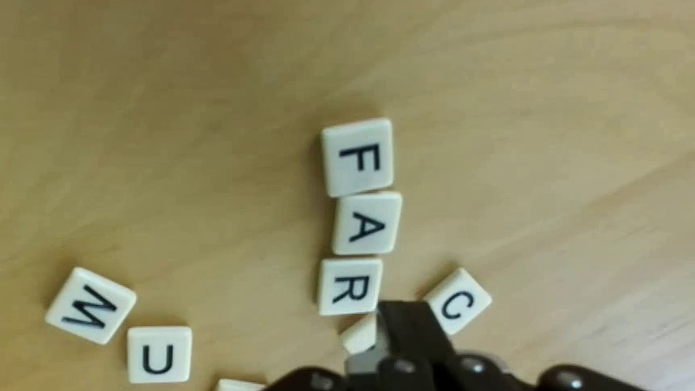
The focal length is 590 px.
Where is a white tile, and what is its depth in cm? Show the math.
Pixel: (93, 303)
Opposite edges: (59, 292), (122, 321)
Apparent span = √((122 − 59)² + (321 − 292)²) = 69 px
Actual span ≈ 1.8 cm
Distance = focal length × actual span ÷ apparent span = 590 × 1.8 ÷ 69 = 15.4 cm
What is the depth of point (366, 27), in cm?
14.5
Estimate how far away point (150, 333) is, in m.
0.171
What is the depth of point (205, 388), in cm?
19.2
